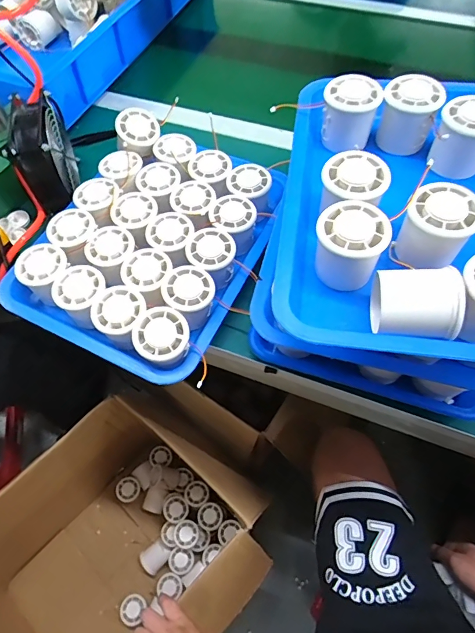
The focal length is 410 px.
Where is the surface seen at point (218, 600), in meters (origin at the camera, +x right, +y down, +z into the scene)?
(-0.032, 0.457, 0.655)

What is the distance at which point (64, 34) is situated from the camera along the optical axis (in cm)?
77.0

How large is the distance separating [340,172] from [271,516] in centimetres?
92.8

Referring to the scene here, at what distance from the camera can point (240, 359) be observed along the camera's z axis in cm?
46.9

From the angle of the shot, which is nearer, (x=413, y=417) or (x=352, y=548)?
(x=413, y=417)

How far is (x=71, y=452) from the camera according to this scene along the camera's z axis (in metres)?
0.84

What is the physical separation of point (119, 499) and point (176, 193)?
799 millimetres

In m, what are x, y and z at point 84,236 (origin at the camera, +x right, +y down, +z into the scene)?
(-0.181, -0.095, 0.480)

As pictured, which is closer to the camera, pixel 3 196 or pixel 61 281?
pixel 61 281

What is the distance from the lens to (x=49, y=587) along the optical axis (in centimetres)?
94.2

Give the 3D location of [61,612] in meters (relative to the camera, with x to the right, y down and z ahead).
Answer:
(-0.400, 0.674, 0.922)

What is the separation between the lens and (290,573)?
3.205 feet

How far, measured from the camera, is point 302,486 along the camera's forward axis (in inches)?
41.55

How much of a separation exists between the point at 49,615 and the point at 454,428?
0.99 meters

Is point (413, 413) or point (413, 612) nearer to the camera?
point (413, 413)

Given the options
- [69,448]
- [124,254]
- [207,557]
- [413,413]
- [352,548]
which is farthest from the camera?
[207,557]

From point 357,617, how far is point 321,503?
15.0 centimetres

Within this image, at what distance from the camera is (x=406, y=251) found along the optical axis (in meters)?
0.37

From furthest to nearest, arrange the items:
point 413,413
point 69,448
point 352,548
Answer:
point 69,448
point 352,548
point 413,413

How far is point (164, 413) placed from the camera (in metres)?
0.85

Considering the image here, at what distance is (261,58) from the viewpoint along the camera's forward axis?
32.72 inches

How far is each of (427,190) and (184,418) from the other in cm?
66.6

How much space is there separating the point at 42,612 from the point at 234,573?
0.57 metres
